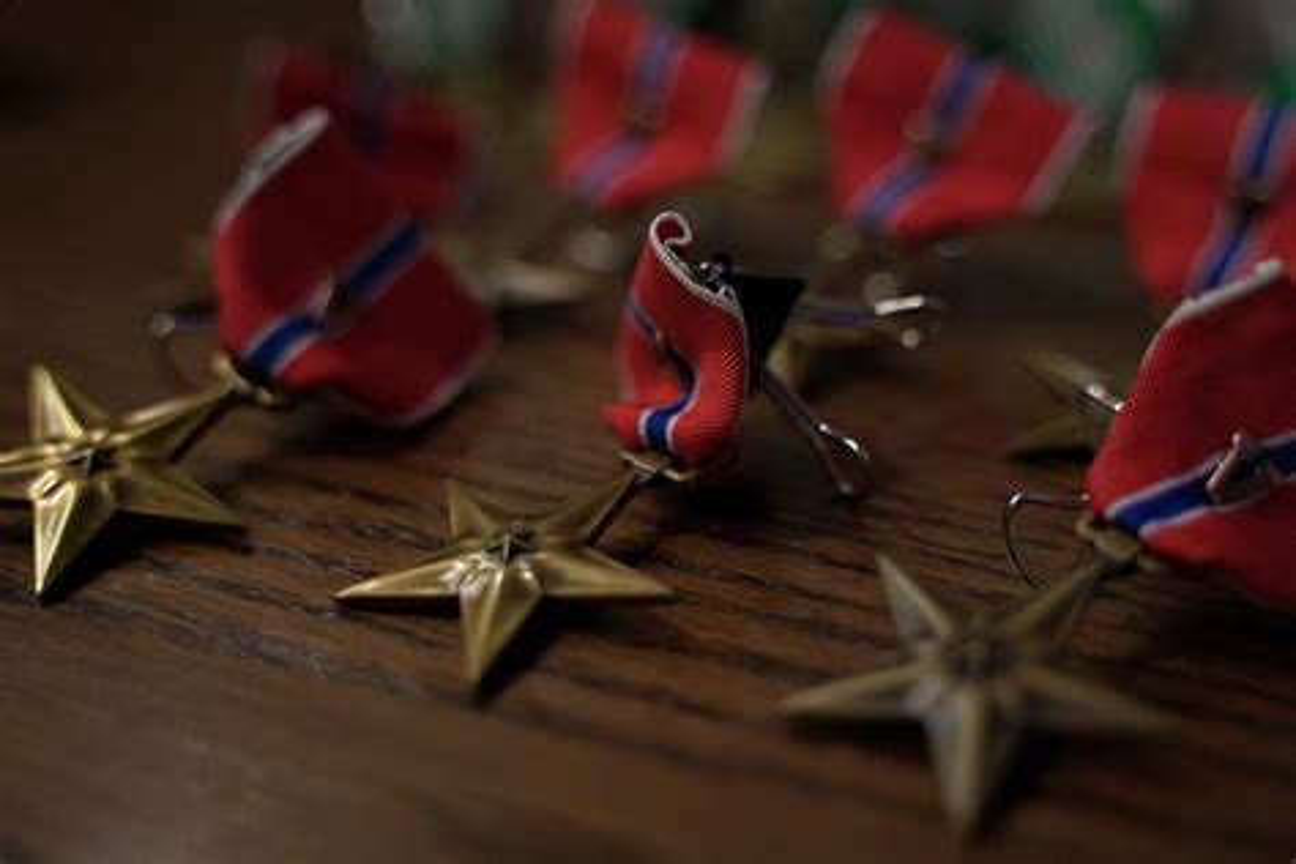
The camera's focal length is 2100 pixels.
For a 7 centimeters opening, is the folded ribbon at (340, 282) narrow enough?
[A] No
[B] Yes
[B]
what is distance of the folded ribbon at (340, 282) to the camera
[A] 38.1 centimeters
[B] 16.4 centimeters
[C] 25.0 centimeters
[C]
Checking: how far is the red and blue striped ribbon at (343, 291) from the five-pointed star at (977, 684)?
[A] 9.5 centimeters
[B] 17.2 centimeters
[A]
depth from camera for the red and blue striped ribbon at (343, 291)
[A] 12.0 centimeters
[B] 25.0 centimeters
[B]
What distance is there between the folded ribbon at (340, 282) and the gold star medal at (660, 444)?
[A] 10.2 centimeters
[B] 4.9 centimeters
[B]
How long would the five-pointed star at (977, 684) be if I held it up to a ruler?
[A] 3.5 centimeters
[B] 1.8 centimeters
[A]
